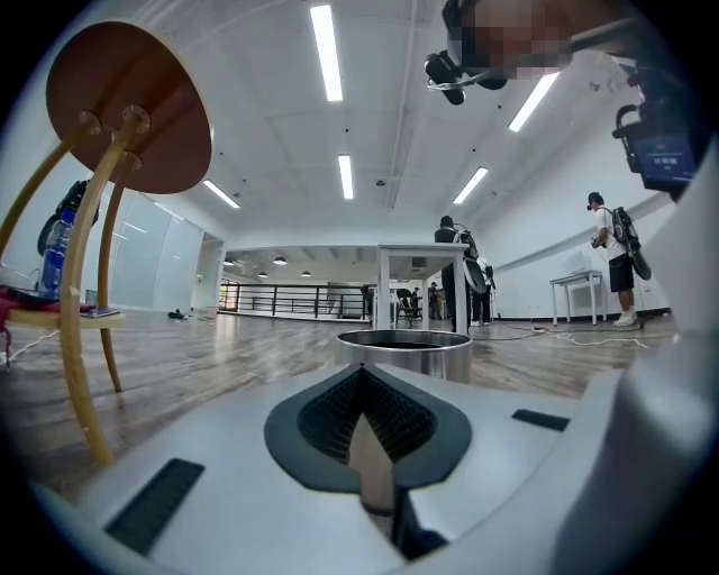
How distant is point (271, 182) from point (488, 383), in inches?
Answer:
218.3 inches
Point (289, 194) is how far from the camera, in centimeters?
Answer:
446.8 centimeters
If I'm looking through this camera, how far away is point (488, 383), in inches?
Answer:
22.7 inches
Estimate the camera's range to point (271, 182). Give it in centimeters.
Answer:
392.9 centimeters
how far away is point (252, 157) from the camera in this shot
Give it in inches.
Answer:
119.3 inches
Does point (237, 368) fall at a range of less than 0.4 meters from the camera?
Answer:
No
